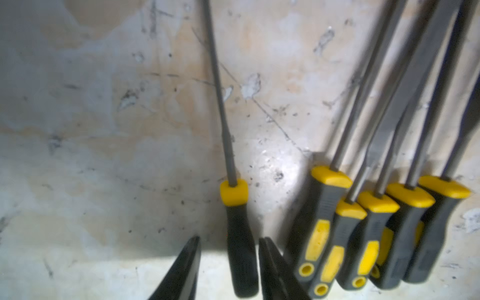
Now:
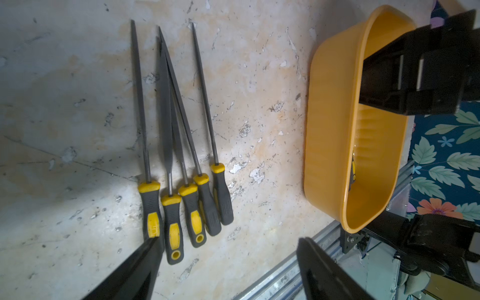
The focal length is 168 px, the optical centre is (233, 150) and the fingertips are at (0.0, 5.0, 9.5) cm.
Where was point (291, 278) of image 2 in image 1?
out of view
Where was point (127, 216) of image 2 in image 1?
[277, 205]
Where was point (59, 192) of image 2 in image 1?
[220, 139]
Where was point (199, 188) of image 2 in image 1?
[400, 209]
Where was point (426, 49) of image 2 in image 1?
out of view
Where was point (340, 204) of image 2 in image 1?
out of view
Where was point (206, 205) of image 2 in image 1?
[398, 241]
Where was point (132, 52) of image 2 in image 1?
out of view
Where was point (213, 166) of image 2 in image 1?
[436, 179]
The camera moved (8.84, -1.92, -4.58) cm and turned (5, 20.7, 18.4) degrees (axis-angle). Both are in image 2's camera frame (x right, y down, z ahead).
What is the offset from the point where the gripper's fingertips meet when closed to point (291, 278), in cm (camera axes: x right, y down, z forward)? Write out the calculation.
In image 1: out of view, so can't triangulate
Depth ~ 28.0 cm
Right of the camera ~ 9.8 cm
Down from the camera ~ 20.0 cm
From the fingertips = (right, down, depth) - fingertips = (9.8, 20.0, 28.0) - (0.0, 5.0, 9.5) = (9.8, 15.0, 18.5) cm
Between the fingers? no
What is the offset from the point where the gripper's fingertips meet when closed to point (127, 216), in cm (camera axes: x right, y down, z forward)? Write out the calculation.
In image 1: (277, 205)
Lens distortion: small
Corrected for the turn = (277, 205) rotated by (-5, -20.7, -18.4) degrees = (234, 212)
Disparity in x = 234 - 127 = 107 px
Pixels from centre = 234 - 233 = 1 px
Depth = (focal length * move right - pixels from centre * move ahead) / disparity = (168 * 8.84 - 1 * (-4.58)) / 107 = (1485.12 - (-4.58)) / 107 = 1489.7 / 107 = 13.9 cm
Right of the camera ~ -8.7 cm
Down from the camera ~ 5.1 cm
From the fingertips = (right, down, depth) - fingertips = (-8.7, 5.1, 13.9) - (0.0, 5.0, 9.5) = (-8.7, 0.1, 4.4) cm
Between the fingers? no
